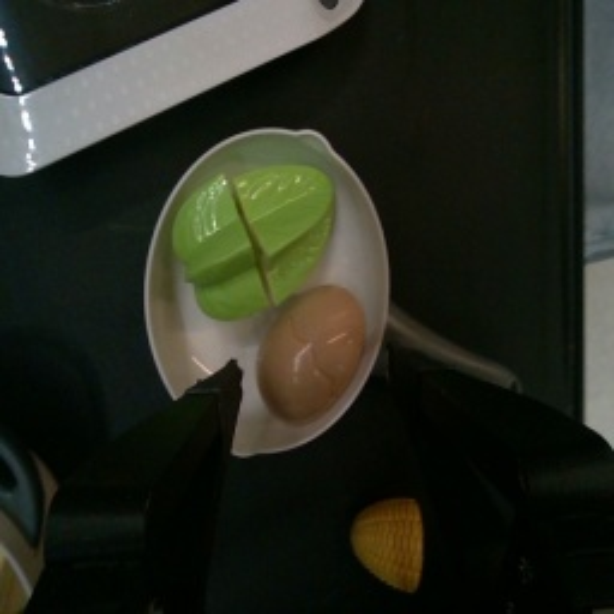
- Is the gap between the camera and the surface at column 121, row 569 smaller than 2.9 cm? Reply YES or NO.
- NO
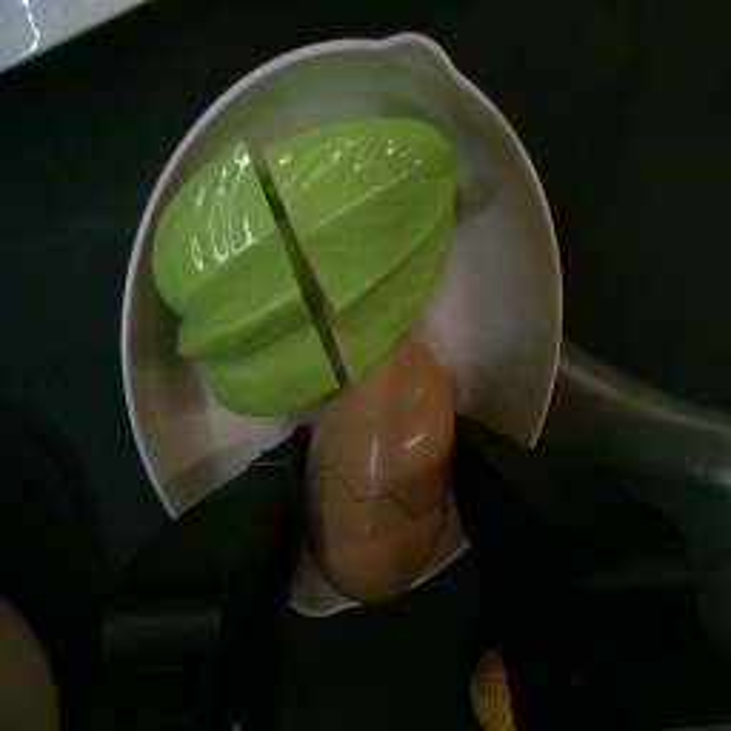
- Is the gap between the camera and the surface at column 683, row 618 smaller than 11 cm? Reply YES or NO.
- YES
